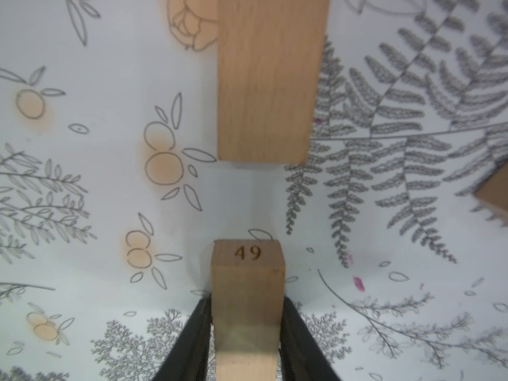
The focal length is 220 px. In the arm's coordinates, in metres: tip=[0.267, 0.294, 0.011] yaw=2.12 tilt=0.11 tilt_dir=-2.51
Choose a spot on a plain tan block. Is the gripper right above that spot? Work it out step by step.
Plain tan block: at (247, 275)
Going straight down, the gripper lands at: (242, 310)
Offset right in the image ≈ 0.002 m
Offset up in the image ≈ 0.029 m
Image right, in the arm's axes = (cos(yaw), sin(yaw)) = (cos(2.12), sin(2.12)) = (-0.522, 0.853)
Image up, in the arm's axes = (-sin(yaw), cos(yaw)) = (-0.853, -0.522)
Move = offset right * image right + offset up * image up = 0.002 * (-0.522, 0.853) + 0.029 * (-0.853, -0.522) = (-0.026, -0.013) m
Target = tip + move = (0.267, 0.294) + (-0.026, -0.013) = (0.241, 0.281) m
Distance to move = sqrt((-0.026)^2 + (-0.013)^2) = 0.029 m
Lined up (within 0.02 m)? 0.029 >= 0.02, so no
